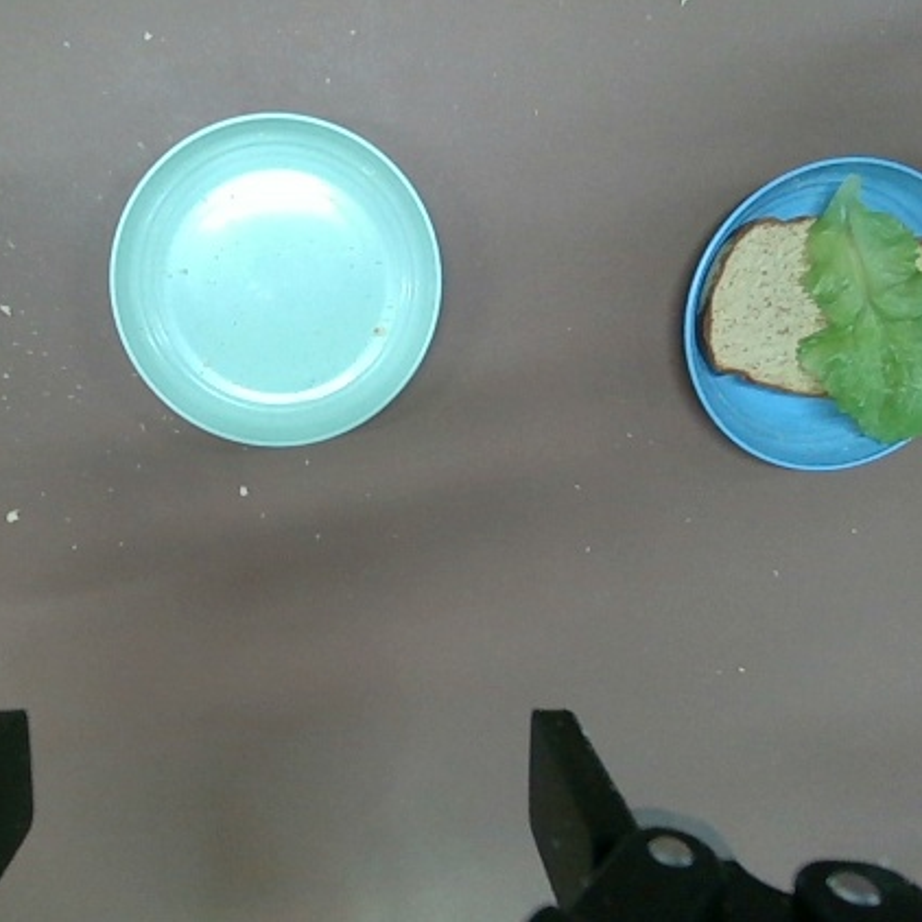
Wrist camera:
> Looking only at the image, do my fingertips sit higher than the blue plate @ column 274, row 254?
no
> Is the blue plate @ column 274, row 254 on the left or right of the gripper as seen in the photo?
left
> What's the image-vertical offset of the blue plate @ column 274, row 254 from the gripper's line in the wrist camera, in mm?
up by 124 millimetres
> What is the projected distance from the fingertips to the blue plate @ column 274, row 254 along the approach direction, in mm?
370 millimetres
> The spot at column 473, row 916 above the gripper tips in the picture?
no
